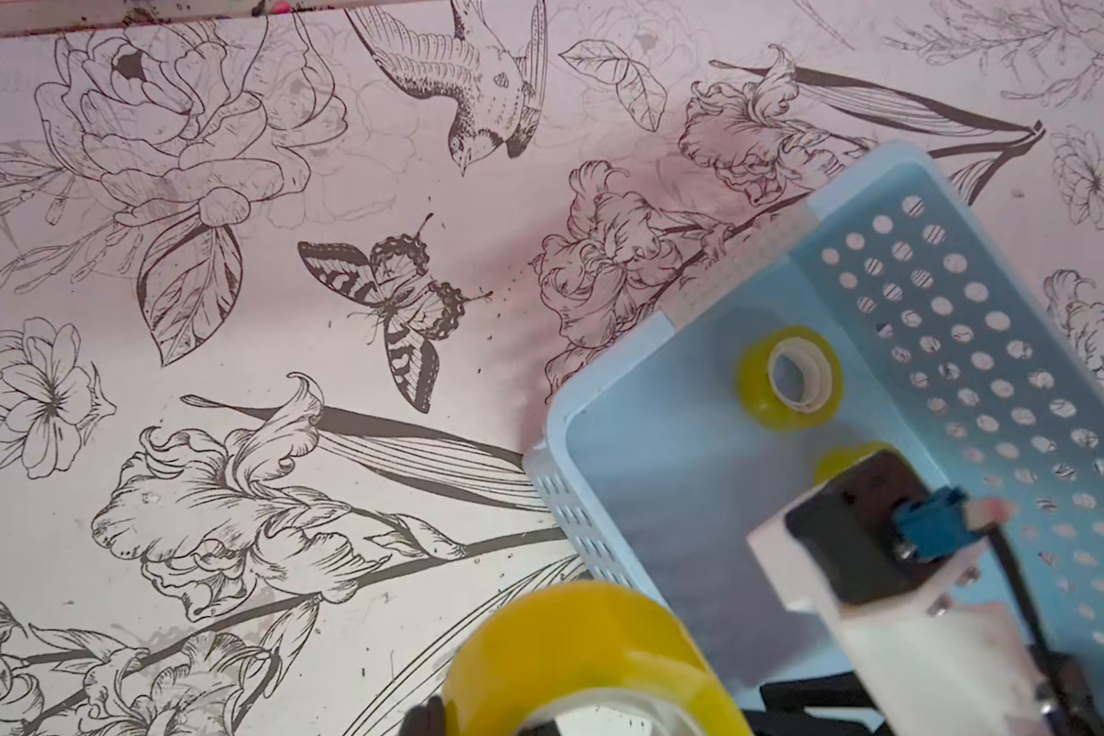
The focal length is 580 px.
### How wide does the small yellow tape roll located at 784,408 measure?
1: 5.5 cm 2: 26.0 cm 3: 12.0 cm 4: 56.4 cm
1

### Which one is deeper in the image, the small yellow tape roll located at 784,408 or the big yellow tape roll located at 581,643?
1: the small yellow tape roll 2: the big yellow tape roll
1

